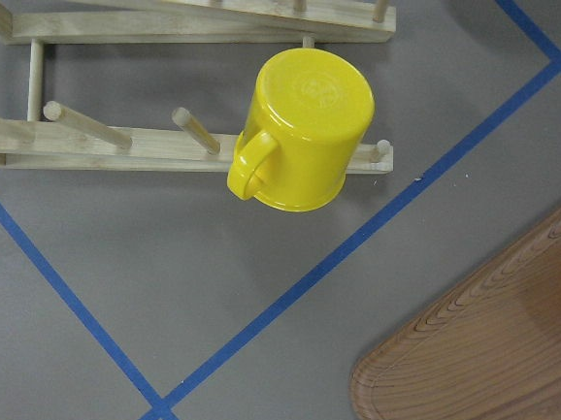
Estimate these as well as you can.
- the yellow cup width: 6.2 centimeters
- the yellow cup depth value: 23.5 centimeters
- object length the yellow cup: 9.3 centimeters
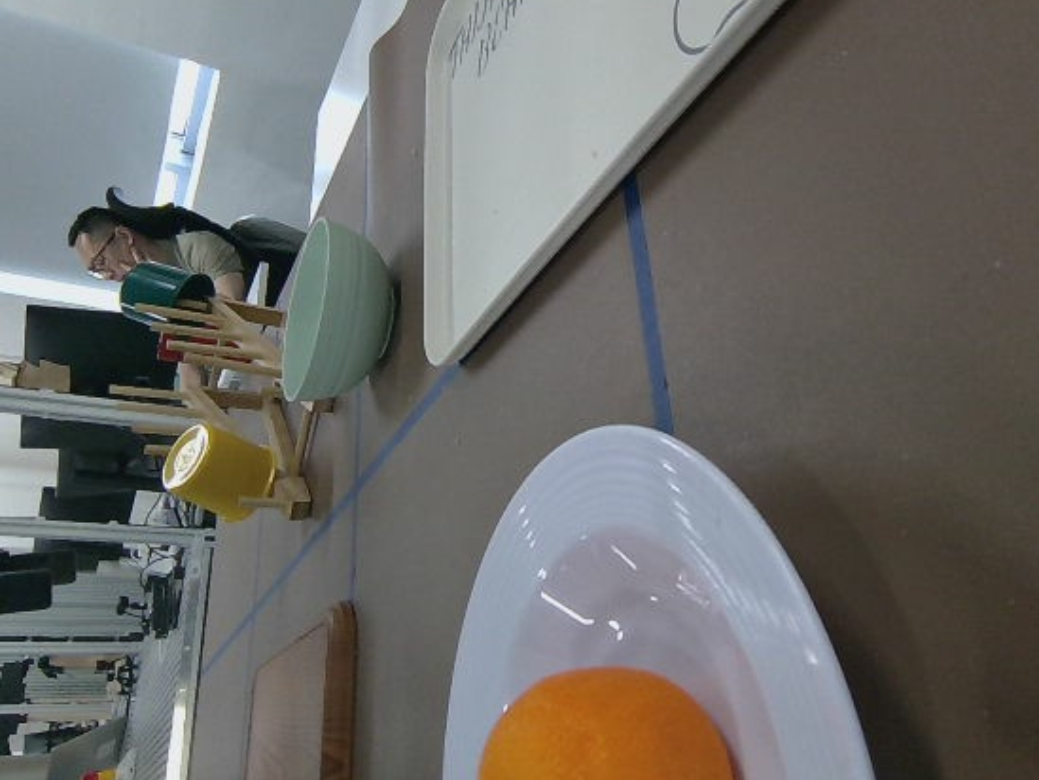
- the plate at column 629, row 557 depth value: 26.3 centimeters
